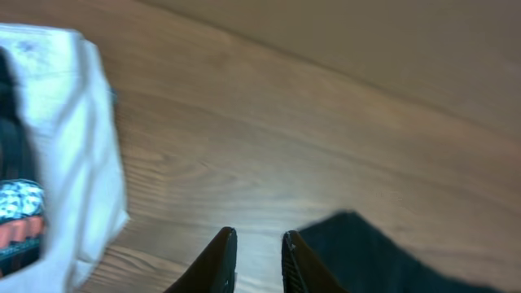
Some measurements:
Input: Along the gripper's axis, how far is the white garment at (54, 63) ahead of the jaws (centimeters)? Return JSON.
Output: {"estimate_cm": 20}
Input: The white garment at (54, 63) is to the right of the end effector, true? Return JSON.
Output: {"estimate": false}
